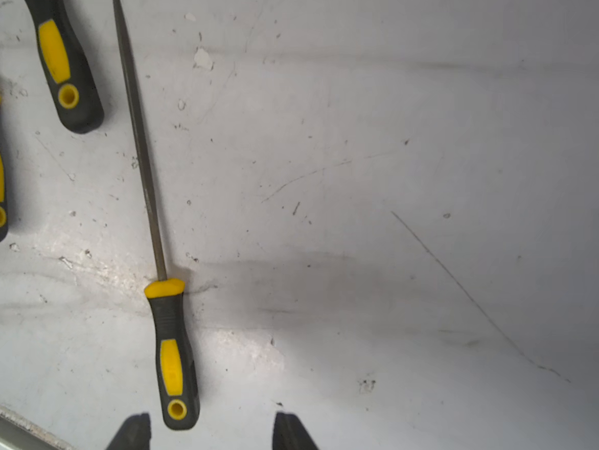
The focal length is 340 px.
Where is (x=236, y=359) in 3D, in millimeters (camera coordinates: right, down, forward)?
(-29, 57, 153)

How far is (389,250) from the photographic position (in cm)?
15.6

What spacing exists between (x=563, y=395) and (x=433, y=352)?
0.056 meters

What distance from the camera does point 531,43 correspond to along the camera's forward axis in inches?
6.07

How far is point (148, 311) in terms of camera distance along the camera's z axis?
0.144 metres

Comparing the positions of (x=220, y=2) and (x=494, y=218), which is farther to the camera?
(x=494, y=218)

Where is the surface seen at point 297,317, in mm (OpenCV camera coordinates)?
(-2, 38, 154)

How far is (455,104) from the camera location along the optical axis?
6.02 inches

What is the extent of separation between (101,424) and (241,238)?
111 millimetres

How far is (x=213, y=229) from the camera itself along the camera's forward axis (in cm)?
14.5

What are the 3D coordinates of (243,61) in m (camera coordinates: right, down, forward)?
(-0.023, -0.061, 0.139)

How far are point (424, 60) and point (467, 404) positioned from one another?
5.32 inches

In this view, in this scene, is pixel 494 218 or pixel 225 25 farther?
pixel 494 218

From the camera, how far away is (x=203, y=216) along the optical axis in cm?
14.3

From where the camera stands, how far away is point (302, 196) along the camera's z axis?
14.8 cm

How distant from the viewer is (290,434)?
8.6cm

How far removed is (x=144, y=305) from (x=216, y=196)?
0.187 ft

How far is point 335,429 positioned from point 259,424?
0.034 m

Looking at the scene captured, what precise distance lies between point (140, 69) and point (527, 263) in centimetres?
17.4

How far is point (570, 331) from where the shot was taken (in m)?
0.171
